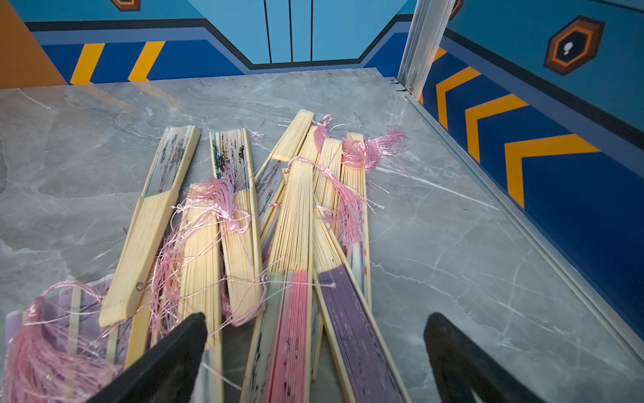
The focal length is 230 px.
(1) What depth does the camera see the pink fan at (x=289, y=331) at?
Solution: about 0.128m
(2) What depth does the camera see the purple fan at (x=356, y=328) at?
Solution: about 0.137m
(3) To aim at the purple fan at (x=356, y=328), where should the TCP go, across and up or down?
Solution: right by 0.023m, down by 0.039m
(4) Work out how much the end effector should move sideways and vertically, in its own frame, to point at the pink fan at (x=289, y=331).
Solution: left by 0.016m, down by 0.032m
